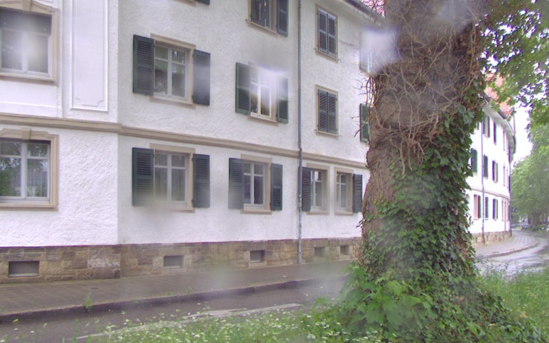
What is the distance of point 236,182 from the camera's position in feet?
50.9

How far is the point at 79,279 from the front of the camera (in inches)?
457

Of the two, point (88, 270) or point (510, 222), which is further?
point (510, 222)

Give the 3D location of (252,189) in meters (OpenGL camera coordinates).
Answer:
(-0.74, -0.56, -16.45)

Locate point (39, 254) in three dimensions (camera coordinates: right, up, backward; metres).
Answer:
(-5.60, -1.89, -11.22)

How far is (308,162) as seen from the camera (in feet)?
60.8

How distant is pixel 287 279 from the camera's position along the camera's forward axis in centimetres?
1282

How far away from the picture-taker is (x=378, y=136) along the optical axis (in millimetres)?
5225

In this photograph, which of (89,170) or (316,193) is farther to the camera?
(316,193)

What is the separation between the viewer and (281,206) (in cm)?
1712

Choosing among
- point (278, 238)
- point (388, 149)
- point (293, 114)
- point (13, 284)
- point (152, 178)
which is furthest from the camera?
point (293, 114)

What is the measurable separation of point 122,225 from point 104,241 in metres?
0.74

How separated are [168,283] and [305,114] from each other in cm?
920

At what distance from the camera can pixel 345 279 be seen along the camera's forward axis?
4567mm

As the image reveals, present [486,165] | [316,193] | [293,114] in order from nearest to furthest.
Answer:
[293,114]
[316,193]
[486,165]

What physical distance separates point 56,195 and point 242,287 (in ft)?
16.4

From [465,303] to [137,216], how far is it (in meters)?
8.44

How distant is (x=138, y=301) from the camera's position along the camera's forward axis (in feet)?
30.9

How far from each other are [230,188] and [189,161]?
5.37 feet

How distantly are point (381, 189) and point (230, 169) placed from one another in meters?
10.5

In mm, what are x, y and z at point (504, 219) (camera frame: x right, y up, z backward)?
(18850, -3950, -43889)

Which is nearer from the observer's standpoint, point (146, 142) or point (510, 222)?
point (146, 142)

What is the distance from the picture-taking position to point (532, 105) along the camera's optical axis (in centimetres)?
2167
